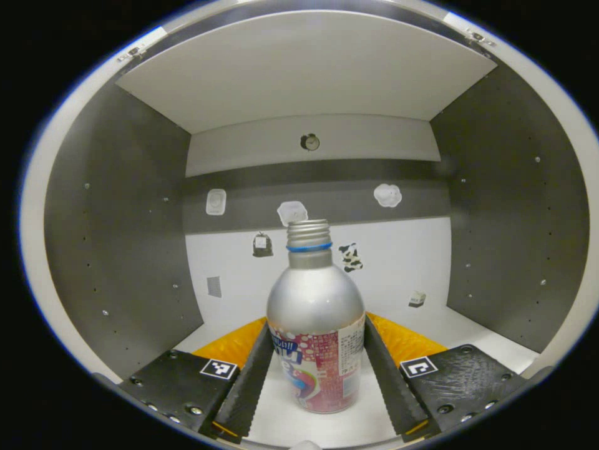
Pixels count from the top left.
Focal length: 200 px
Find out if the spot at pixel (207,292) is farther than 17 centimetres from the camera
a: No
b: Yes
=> b: Yes
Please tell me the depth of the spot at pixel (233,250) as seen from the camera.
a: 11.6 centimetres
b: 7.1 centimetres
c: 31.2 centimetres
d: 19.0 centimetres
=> c: 31.2 centimetres
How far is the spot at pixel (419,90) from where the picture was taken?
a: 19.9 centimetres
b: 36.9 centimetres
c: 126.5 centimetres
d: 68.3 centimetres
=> a: 19.9 centimetres
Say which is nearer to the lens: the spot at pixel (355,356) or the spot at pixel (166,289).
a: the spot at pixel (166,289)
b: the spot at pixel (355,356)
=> b: the spot at pixel (355,356)
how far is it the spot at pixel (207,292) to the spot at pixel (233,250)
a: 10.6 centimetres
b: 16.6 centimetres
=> a: 10.6 centimetres
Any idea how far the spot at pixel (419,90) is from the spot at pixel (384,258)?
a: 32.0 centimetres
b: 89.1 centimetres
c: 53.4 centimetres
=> a: 32.0 centimetres
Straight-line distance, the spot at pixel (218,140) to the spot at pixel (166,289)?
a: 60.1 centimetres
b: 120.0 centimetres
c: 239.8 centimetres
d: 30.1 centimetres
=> d: 30.1 centimetres
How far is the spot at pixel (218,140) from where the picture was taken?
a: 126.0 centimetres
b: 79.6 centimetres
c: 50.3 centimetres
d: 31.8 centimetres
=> d: 31.8 centimetres
